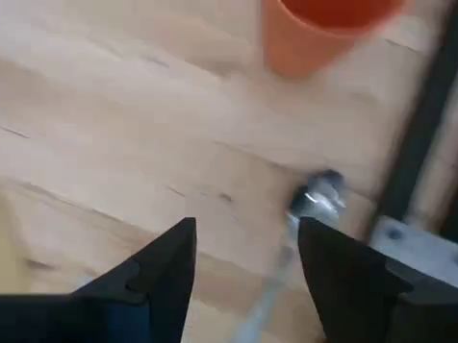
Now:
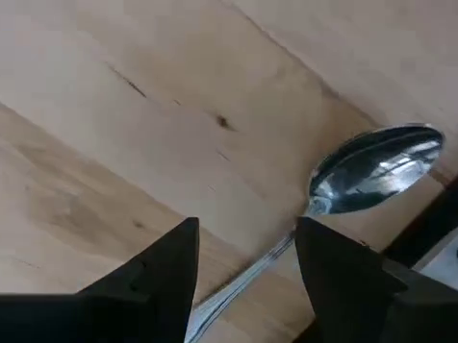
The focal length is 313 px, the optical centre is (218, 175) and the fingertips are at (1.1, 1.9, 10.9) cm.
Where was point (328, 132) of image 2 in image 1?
[284, 188]
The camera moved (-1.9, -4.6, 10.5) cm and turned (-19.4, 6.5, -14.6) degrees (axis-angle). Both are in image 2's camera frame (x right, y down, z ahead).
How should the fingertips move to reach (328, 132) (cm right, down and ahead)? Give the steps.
Match in image 1: (284, 188)
Lens distortion: small
With the camera's turn undone = (284, 188) rotated by (19.4, -6.5, 14.6) degrees = (258, 93)
Disparity in x = 258 - 328 = -70 px
Pixels from centre = 258 - 218 = 40 px
Depth = (focal length · move right - pixels from centre · move ahead) / disparity = (313 · (-1.9) - 40 · 10.5) / (-70) = (-594.7 - 420) / (-70) = -1014.7 / (-70) = 14.5 cm
Right of the camera = (x - centre x) · depth / focal length = (328 - 218) · 14.5 / 313 = 5.1 cm
Down from the camera = (y - centre y) · depth / focal length = (132 - 175) · 14.5 / 313 = -2.0 cm
From the fingertips = (right, down, depth) - fingertips = (5.1, -2.0, 14.5) - (1.1, 1.9, 10.9) = (4.0, -3.9, 3.6) cm
If I closed now, would that point be between the fingertips? no
